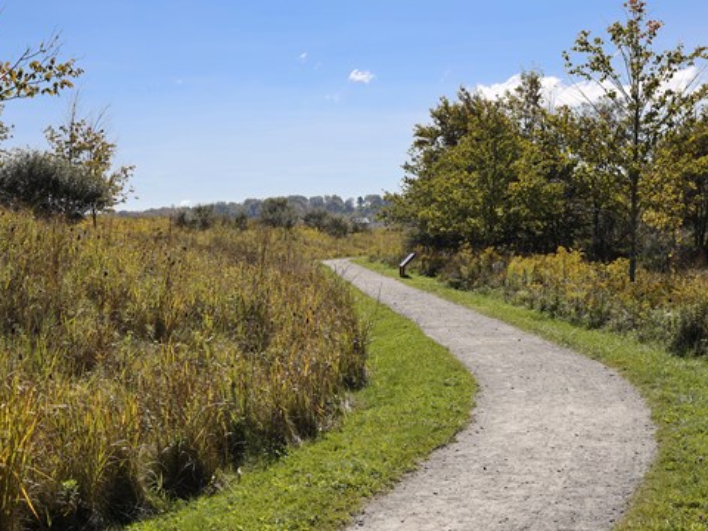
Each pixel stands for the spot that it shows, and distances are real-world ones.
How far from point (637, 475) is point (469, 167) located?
21.4 m

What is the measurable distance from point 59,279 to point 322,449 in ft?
19.7

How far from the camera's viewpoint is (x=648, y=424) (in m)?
7.20

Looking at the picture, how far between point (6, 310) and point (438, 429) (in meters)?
6.50

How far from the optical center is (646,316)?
40.4 ft

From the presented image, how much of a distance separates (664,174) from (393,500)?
13.5 m

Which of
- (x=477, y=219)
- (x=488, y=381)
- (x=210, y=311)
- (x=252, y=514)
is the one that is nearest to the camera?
(x=252, y=514)

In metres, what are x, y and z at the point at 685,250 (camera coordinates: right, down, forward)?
(14.82, -0.69, 28.15)

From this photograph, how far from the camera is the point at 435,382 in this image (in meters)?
9.29

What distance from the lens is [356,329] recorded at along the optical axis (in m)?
11.1

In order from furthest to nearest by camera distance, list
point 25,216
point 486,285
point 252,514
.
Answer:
point 486,285
point 25,216
point 252,514

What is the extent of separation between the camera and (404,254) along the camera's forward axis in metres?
29.8

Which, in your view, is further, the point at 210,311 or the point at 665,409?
the point at 210,311

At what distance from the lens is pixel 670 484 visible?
5516 millimetres

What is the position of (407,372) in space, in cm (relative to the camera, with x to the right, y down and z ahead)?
(87, 173, 1004)

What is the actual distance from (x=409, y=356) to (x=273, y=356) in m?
2.92

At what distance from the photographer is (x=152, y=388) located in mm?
6804

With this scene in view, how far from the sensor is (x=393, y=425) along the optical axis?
7397 mm

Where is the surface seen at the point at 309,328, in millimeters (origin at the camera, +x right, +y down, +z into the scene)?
(-750, 1040, 10224)

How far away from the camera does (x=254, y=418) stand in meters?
6.97

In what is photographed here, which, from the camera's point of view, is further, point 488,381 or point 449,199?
point 449,199

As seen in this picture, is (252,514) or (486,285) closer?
(252,514)

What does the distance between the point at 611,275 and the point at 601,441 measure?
36.1ft
